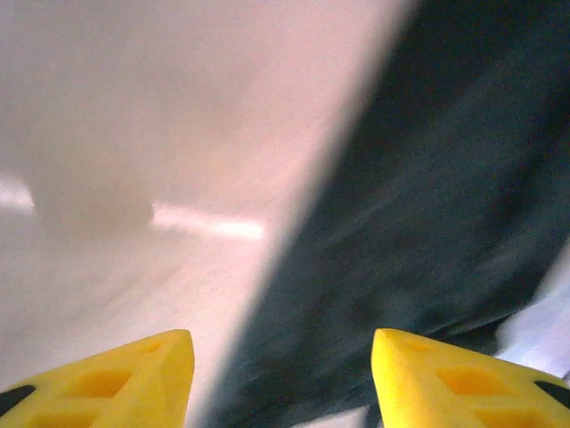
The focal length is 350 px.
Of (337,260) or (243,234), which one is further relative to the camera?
(337,260)

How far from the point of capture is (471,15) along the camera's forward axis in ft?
0.393

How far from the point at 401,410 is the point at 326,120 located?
0.288 ft

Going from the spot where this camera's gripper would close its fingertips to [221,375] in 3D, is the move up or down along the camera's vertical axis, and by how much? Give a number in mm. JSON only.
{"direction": "down", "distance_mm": 42}

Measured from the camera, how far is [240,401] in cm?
18.6

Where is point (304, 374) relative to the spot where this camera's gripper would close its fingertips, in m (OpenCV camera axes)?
(0.013, 0.055, 0.106)

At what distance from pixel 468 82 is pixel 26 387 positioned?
0.162 meters

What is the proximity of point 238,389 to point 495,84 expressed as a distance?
184 mm

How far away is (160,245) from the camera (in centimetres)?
11.7

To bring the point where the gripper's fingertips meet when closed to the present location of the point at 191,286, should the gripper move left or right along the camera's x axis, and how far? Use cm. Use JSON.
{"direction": "left", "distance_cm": 3.4}

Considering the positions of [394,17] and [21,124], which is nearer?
[21,124]

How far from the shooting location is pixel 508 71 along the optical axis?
0.464ft

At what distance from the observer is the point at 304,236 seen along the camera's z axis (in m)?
0.143

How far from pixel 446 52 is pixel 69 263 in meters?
0.145

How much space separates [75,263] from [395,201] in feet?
0.415

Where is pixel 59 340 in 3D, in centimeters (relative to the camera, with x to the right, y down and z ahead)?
(-7.6, 4.3, 11.9)

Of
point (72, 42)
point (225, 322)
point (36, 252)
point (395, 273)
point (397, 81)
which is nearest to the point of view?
point (72, 42)

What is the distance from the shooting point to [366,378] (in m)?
0.236

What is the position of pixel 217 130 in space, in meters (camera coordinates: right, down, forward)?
(-0.019, -0.025, 0.105)

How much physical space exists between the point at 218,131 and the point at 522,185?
17.6cm

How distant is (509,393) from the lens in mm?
60

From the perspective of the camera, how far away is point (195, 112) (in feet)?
0.327

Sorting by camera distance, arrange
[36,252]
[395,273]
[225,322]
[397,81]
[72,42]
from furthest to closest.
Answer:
[395,273]
[225,322]
[397,81]
[36,252]
[72,42]

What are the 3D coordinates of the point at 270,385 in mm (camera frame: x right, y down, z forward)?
(-5, 93, 190)

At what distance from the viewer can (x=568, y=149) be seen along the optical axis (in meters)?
0.192

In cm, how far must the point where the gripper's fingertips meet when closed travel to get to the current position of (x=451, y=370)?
4.1

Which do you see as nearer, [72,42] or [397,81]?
[72,42]
